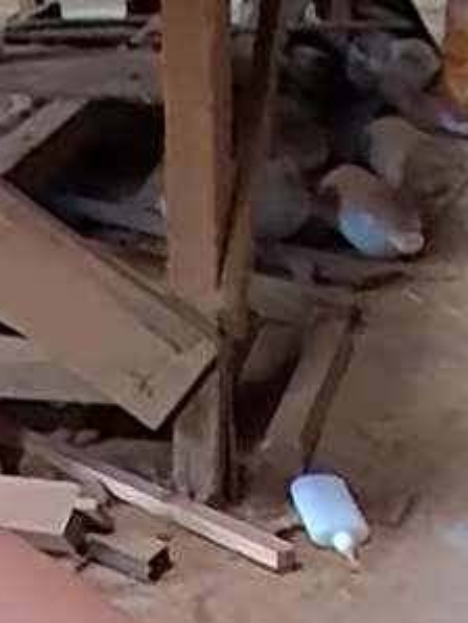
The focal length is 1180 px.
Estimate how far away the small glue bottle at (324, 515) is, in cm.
100.6
